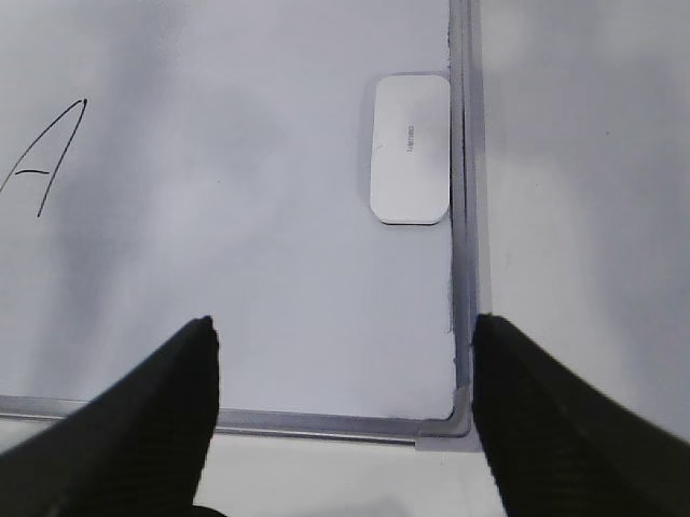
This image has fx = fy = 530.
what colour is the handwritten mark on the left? black
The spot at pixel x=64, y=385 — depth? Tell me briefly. About 0.425 m.
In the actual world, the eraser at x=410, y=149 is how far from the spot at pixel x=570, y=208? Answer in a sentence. I get 0.136 m.
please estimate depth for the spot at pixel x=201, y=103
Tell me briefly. 0.494 m or so.
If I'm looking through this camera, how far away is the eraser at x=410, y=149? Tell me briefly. Somewhere near 0.424 m.
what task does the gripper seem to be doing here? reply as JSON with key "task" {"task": "picking up the eraser to wipe the whiteboard"}
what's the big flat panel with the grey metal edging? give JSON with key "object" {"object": "whiteboard"}
